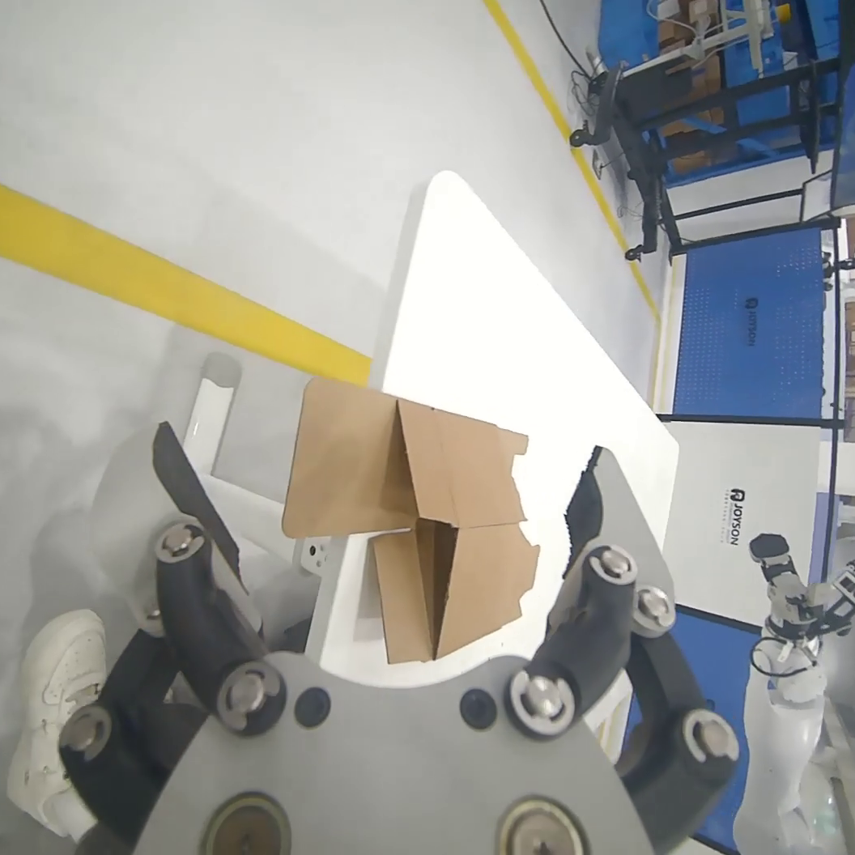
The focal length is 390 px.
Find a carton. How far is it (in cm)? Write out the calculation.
Location: (376, 461)
Edges: (388, 661), (432, 408)
Size in pixels = √((432 - 388)² + (661 - 408)²) = 257 px
Physical size ≈ 14.7 cm
Depth = focal length × physical size / size in pixels = 390 × 14.7 / 257 = 22.3 cm
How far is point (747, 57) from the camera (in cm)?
171.2
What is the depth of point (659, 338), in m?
3.182
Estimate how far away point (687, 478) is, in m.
2.906
